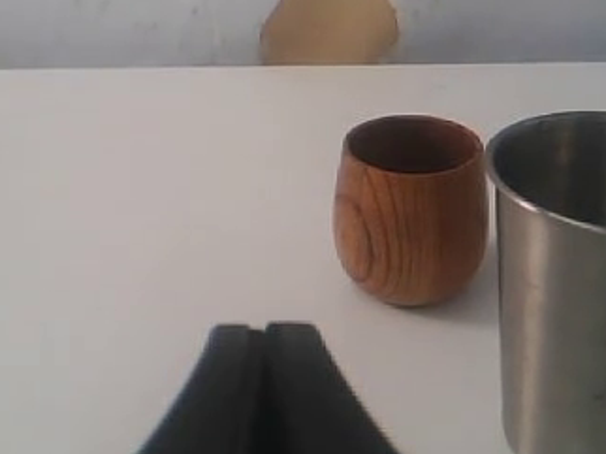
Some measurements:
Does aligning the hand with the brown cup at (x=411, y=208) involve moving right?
yep
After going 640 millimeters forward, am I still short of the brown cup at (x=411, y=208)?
nope
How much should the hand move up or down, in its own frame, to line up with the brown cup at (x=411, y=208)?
down: 103 millimeters
